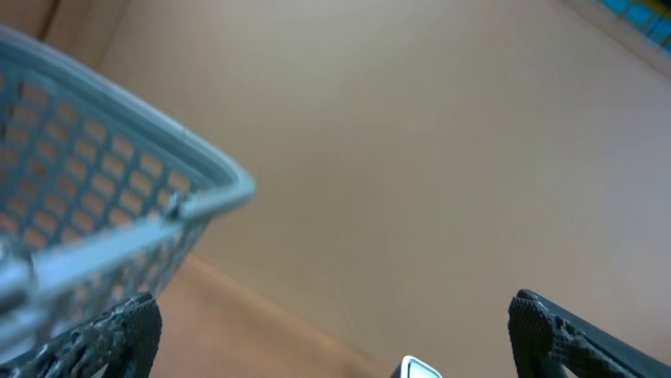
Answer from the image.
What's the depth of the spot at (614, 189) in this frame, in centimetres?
~61.8 centimetres
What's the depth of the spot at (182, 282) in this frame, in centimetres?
~61.3 centimetres
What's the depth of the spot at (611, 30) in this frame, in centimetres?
~56.7 centimetres
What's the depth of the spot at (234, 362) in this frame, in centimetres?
~50.9 centimetres
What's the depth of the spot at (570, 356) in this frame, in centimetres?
~7.0 centimetres
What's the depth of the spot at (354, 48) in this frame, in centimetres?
~61.4 centimetres
